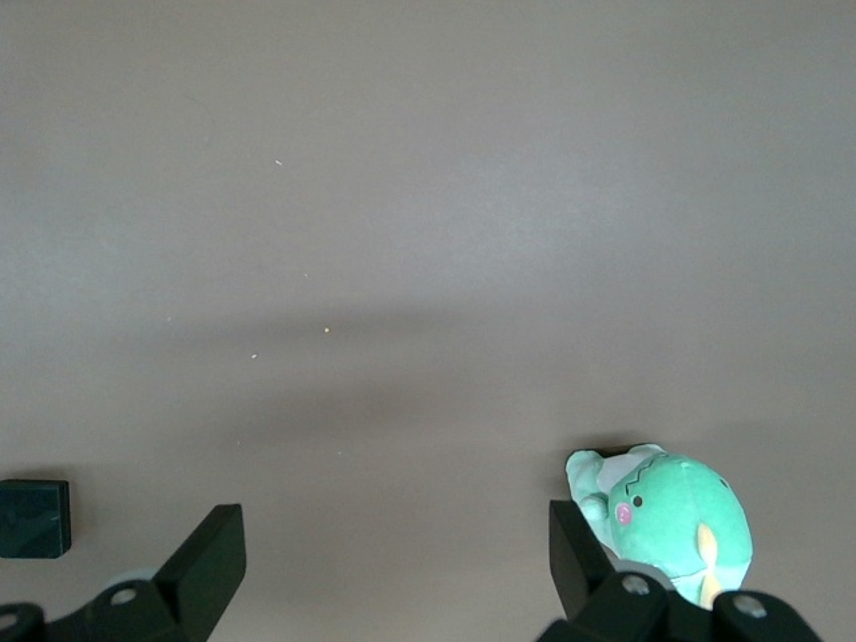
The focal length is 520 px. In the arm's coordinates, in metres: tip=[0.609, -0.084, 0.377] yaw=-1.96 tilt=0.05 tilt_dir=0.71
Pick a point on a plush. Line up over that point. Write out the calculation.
Plush: pixel (664, 511)
Where the gripper would land: (433, 346)
Error right in the picture ~ 0.176 m
Error up in the picture ~ -0.106 m
Picture right, in the arm's axes = (cos(yaw), sin(yaw)) = (cos(-1.96), sin(-1.96)) = (-0.379, -0.925)
Picture up, in the arm's axes = (-sin(yaw), cos(yaw)) = (0.925, -0.379)
Move = error right * picture right + error up * picture up = 0.176 * (-0.379, -0.925) + (-0.106) * (0.925, -0.379) = (-0.165, -0.123) m
Target = tip + move = (0.609, -0.084) + (-0.165, -0.123) = (0.444, -0.207) m
Distance to move = sqrt((-0.165)**2 + (-0.123)**2) = 0.206 m
Lined up already (within 0.02 m)? 0.206 >= 0.02, so no
